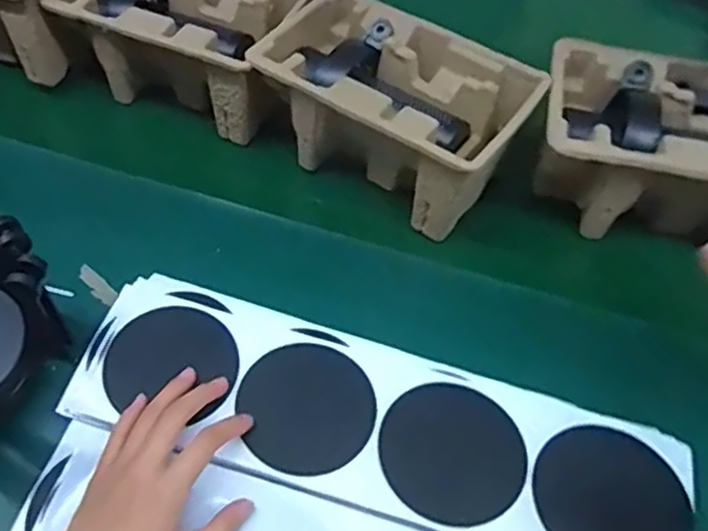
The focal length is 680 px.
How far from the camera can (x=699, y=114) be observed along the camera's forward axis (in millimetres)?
620

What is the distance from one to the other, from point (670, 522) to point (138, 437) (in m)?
0.338

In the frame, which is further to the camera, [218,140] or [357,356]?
[218,140]

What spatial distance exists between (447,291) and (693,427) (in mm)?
193

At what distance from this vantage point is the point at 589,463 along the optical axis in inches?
18.28

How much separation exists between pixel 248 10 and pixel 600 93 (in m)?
0.329

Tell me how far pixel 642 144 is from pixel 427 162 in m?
0.170

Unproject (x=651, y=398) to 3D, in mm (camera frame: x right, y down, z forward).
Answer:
(206, 93, 500)

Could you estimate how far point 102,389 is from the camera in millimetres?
462

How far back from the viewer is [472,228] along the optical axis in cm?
62.2

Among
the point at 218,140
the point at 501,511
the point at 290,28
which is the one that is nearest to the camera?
the point at 501,511

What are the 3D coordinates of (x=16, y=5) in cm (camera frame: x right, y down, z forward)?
(-31.8, -24.6, 61.2)

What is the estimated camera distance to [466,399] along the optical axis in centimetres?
48.1

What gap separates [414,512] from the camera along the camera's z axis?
439 millimetres

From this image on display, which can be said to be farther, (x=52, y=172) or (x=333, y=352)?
(x=52, y=172)

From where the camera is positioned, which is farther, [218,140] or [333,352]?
[218,140]

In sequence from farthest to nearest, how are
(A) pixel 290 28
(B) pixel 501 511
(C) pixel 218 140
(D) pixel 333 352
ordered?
(C) pixel 218 140 → (A) pixel 290 28 → (D) pixel 333 352 → (B) pixel 501 511

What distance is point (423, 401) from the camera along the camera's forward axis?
1.564ft

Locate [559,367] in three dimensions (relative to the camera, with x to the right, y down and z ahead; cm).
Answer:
(15.4, 7.7, 53.3)

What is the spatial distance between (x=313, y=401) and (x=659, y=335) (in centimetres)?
25.0

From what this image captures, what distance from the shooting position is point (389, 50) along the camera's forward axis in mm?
617

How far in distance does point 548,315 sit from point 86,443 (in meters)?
0.353

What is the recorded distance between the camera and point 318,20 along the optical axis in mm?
646
